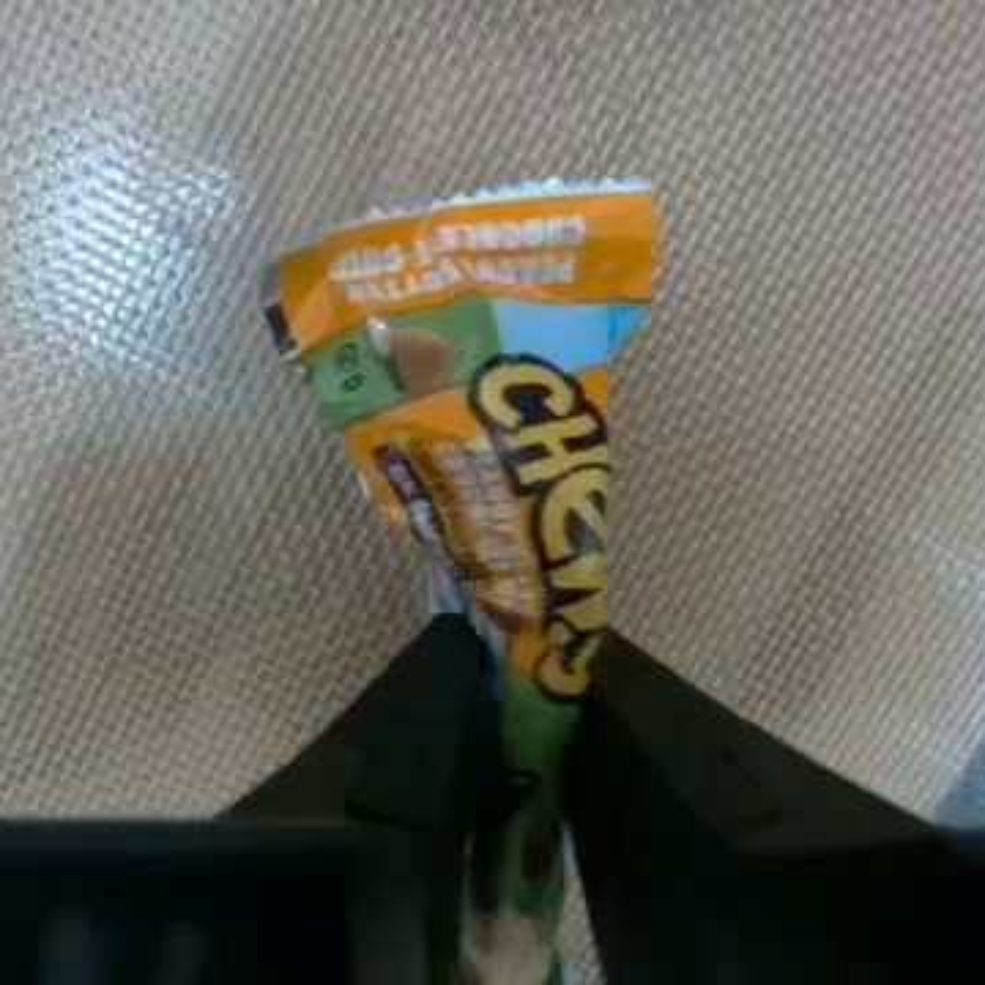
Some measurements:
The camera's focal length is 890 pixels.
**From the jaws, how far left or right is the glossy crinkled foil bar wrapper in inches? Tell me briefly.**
Approximately 0.3 in left.

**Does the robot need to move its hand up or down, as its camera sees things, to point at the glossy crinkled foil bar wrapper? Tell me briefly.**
Go up.

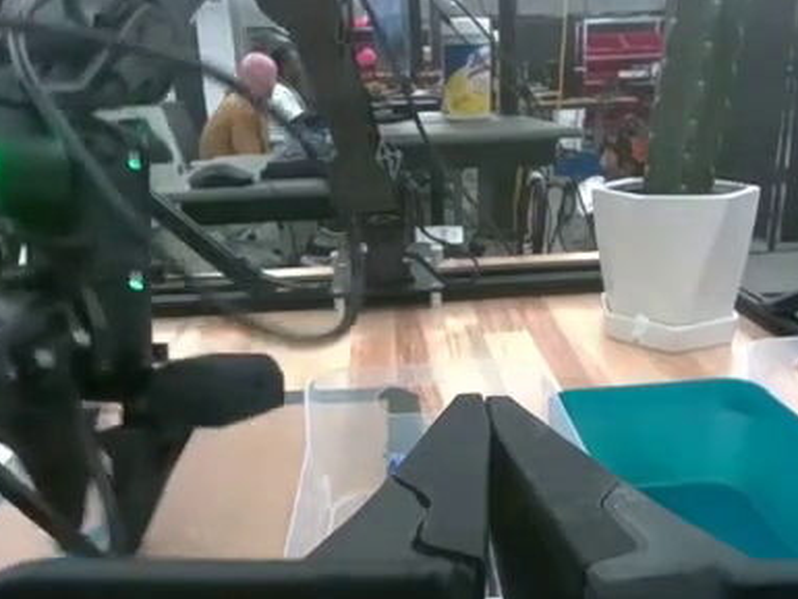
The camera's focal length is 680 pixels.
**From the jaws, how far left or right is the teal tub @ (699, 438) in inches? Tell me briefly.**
Approximately 6.3 in right.

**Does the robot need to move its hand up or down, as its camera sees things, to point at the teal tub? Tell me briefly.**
Go down.

